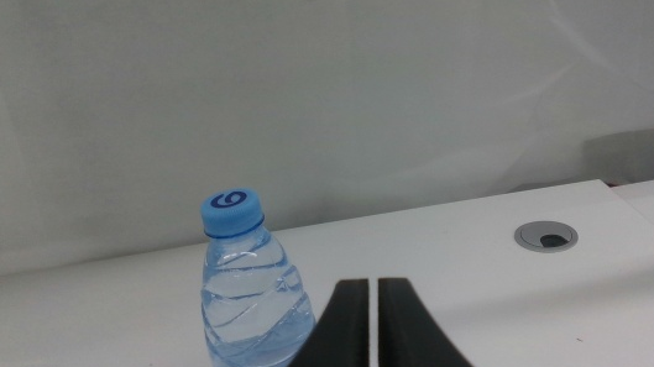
1. Sideways adjustment for the small grey round grommet at <542, 236>, in cm? Digits only. Count right as positive.
17.0
2. Which way should I jog the tool to line it up with the blue cap at <230, 209>, left or right?
left
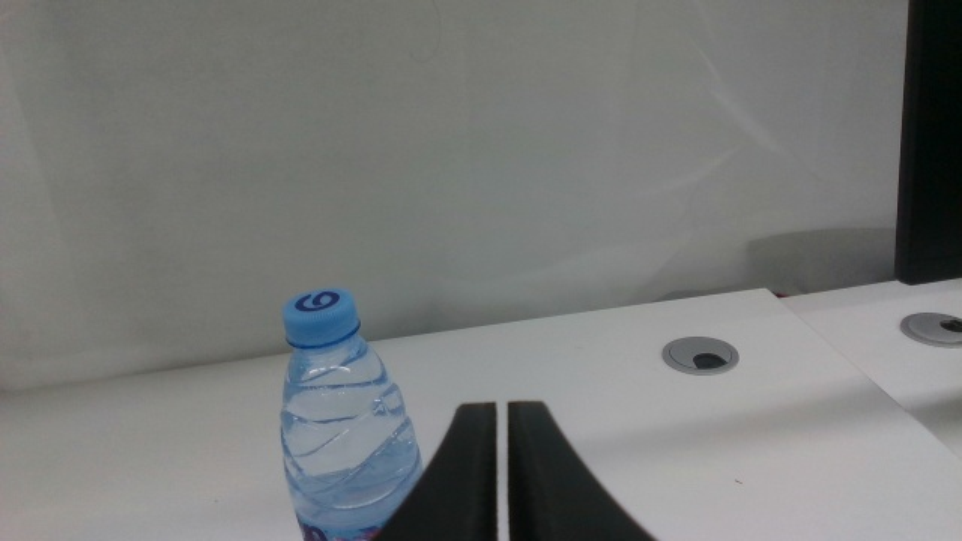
3. Sideways adjustment for the small grey round grommet at <699, 355>, in cm? Digits only. Count right as positive.
16.4
4. Which way should I jog the tool to line it up with the blue cap at <322, 322>, left or right?
left
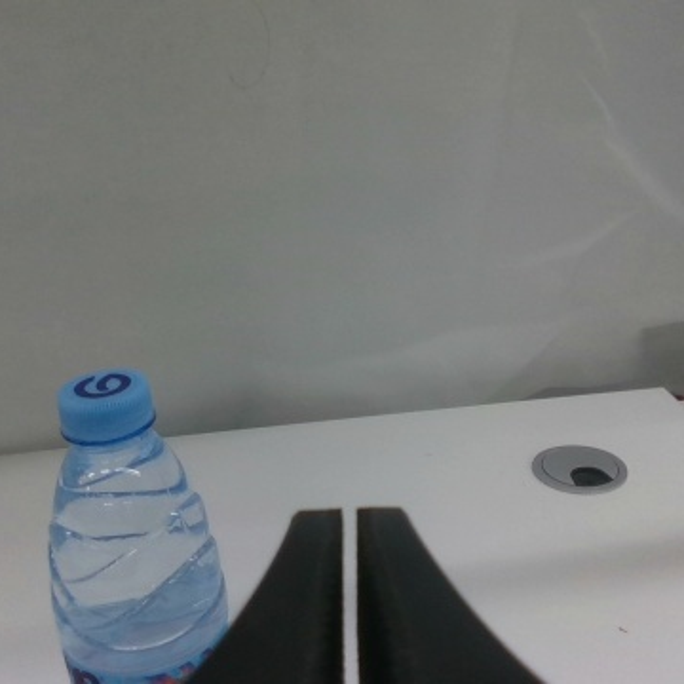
5. Sideways adjustment for the bottle at <135, 567>, in cm? Digits only. Count right as positive.
-6.8
6. Which way should I jog the tool to line it up with the blue cap at <105, 405>, left or right?
left
